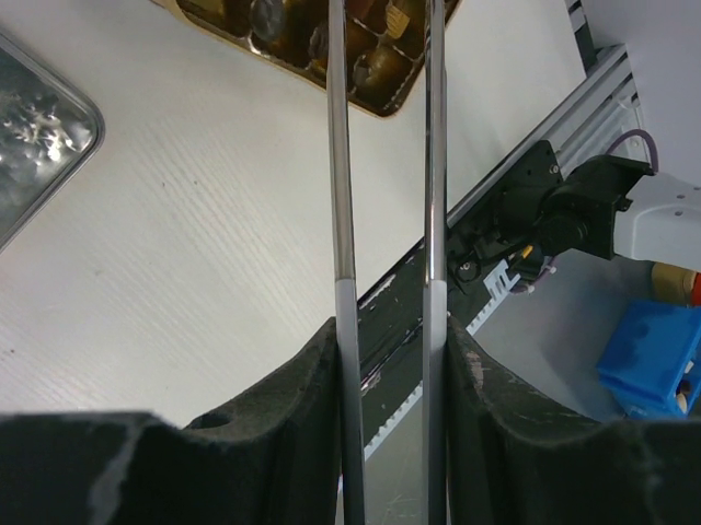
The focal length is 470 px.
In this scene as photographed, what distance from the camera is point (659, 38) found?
55.7cm

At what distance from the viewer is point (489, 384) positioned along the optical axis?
87 millimetres

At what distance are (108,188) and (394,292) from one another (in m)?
0.25

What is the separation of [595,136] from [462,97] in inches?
9.53

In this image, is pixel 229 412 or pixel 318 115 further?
pixel 318 115

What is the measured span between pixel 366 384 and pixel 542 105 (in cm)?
36.8

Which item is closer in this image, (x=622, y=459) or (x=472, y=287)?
(x=622, y=459)

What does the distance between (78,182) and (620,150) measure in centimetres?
63.3

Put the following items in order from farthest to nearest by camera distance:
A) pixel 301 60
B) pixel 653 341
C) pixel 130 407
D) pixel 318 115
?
1. pixel 653 341
2. pixel 318 115
3. pixel 130 407
4. pixel 301 60

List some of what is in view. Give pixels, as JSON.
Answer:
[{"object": "long tweezers", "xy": [334, 164]}]

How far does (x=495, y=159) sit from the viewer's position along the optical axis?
495mm

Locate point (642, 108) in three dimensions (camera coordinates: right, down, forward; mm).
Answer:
(416, -220, 632)

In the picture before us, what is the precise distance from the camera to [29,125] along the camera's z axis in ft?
0.94

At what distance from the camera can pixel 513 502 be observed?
0.172 feet

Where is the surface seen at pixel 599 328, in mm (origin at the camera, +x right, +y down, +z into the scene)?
(361, 96, 650)

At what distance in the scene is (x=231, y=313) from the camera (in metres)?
0.37

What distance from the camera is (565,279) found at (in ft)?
1.94

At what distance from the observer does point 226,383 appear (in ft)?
1.23
